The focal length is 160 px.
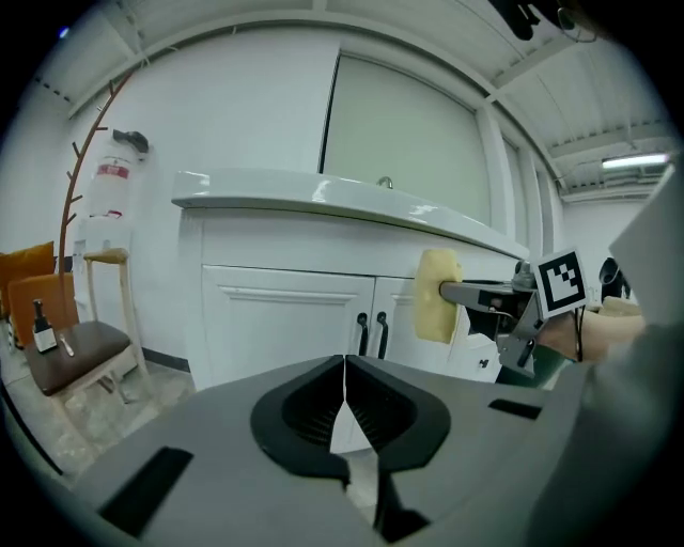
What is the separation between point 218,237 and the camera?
21.2cm

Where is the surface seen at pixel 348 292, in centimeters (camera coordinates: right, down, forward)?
(1.2, 2.9, 26.8)

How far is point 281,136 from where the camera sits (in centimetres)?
61.9

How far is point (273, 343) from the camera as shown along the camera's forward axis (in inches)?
9.86

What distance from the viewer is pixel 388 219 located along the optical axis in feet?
0.824

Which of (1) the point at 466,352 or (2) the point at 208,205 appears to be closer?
(2) the point at 208,205

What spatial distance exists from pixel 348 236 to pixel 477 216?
4.835 ft

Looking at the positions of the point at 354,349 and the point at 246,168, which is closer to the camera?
the point at 246,168

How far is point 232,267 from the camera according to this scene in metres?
0.222

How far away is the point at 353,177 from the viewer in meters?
0.856

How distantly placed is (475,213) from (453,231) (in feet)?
4.212

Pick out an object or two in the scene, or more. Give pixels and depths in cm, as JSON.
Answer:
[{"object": "doors", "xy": [288, 319], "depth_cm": 25.3}, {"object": "cloth", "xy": [436, 295], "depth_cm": 23.1}]

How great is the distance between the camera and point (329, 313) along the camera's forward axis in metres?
0.267

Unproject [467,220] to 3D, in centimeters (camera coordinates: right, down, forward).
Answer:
(26.7, -11.5, 28.4)

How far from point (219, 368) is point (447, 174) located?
5.229 ft

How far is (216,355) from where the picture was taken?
228 millimetres

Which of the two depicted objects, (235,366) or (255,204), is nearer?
(255,204)

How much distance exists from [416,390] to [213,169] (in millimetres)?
310
